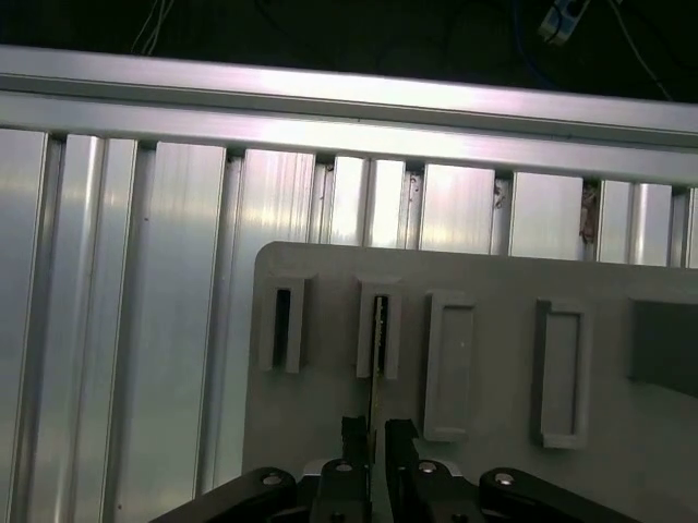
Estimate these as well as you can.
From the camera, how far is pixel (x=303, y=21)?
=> 1.018 m.
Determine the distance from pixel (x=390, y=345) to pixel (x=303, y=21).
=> 1.061 m.
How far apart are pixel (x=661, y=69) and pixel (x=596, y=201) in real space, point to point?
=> 1.141 m.
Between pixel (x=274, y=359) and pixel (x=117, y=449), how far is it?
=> 0.089 m.
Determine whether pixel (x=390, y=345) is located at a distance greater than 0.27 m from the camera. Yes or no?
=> No.
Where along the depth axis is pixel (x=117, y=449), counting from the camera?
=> 0.189 m.
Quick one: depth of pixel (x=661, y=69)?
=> 1.024 m.
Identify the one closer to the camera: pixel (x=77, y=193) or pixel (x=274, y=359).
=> Pixel (x=274, y=359).
